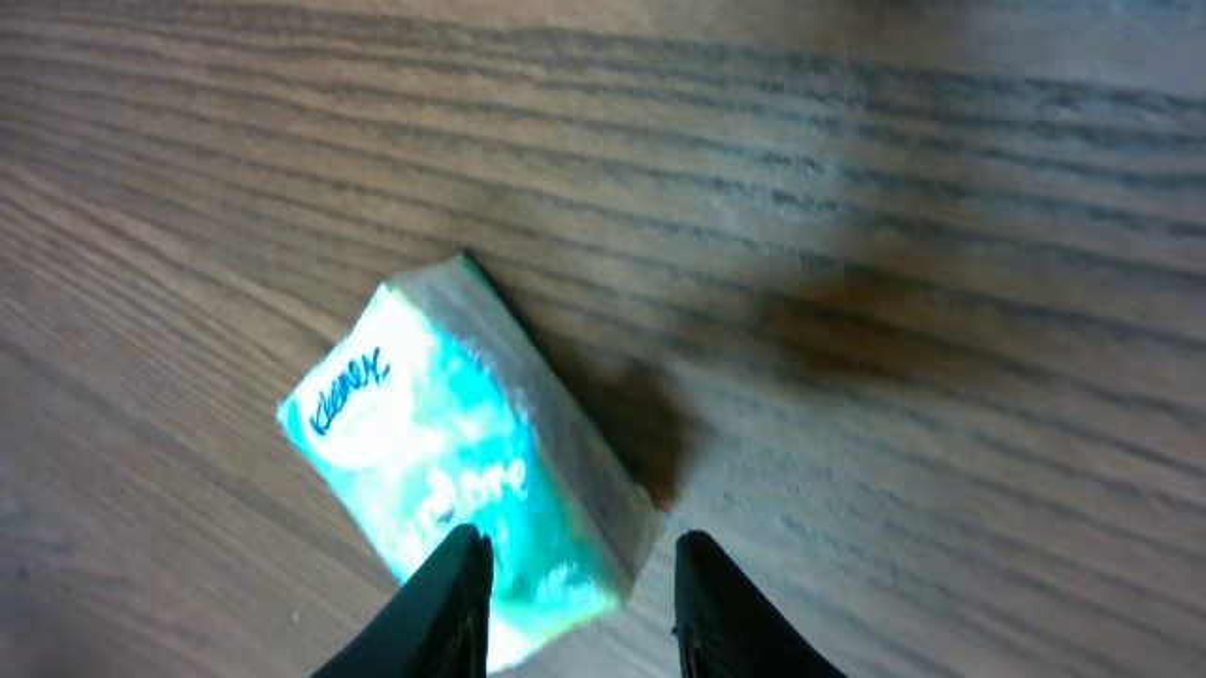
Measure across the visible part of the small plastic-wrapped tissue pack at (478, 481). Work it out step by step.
Physical size ≈ 6.7 cm
Edge pixels: (359, 321), (582, 620)
Size in pixels = √((582 - 359)² + (620 - 321)²) = 373 px
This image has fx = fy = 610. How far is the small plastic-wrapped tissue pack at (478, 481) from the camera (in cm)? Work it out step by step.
Distance = focal length × physical size / size in pixels = 610 × 6.7 / 373 = 11.0 cm
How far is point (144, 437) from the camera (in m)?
0.210
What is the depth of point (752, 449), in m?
0.121
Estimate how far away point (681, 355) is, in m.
0.120
